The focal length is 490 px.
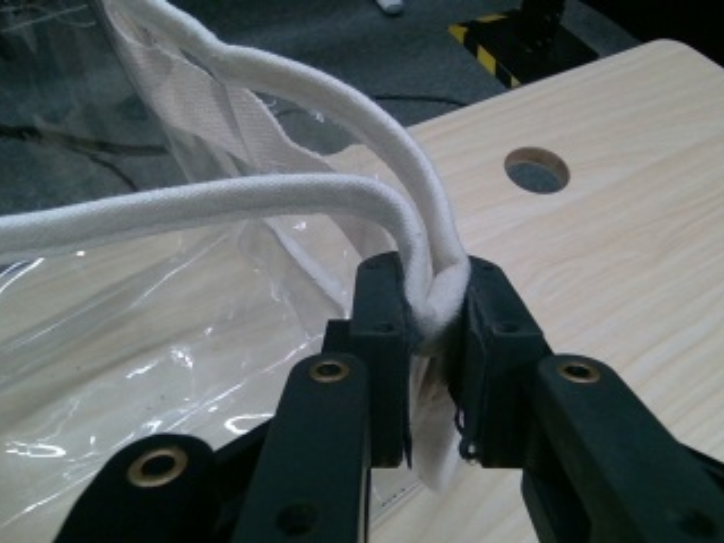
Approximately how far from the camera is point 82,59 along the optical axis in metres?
1.463

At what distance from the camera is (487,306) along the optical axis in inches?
3.40

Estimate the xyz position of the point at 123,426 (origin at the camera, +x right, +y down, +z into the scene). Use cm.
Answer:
(-12.4, 8.1, 26.0)

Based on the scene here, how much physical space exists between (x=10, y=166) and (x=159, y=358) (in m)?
1.230

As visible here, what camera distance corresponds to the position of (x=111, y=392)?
0.270m

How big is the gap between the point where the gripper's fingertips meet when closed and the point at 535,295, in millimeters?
214

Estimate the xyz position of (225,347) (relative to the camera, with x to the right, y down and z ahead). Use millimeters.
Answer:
(-79, 44, 286)

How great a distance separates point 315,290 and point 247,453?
0.229 meters

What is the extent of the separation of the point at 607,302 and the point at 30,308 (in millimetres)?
352

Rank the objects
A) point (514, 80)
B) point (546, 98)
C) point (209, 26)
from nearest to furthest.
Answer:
point (546, 98) < point (514, 80) < point (209, 26)

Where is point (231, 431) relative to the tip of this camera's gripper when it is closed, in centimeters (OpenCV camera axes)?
(-8.3, 7.7, 14.7)

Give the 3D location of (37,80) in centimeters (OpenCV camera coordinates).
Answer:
(-91.1, -53.8, 140.5)

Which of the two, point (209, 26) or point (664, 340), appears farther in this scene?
point (209, 26)

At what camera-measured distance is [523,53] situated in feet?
4.656

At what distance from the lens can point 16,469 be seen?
248 millimetres

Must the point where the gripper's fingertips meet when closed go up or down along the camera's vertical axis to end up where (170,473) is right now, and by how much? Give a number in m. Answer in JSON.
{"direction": "down", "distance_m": 0.018}

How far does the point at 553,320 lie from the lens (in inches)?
11.59

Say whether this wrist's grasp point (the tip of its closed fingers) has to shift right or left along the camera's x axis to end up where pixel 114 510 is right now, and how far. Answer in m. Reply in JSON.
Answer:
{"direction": "left", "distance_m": 0.043}

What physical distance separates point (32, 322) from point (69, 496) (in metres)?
0.107

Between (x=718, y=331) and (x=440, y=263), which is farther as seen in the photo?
(x=718, y=331)

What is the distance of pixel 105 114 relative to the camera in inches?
52.35

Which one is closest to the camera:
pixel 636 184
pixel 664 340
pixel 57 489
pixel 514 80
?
pixel 57 489

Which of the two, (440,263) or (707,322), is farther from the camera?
(707,322)

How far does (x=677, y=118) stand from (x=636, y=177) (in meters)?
0.088

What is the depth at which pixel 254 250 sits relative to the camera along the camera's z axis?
0.320 meters

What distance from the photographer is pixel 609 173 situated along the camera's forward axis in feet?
1.187

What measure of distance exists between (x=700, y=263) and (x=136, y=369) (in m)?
0.359
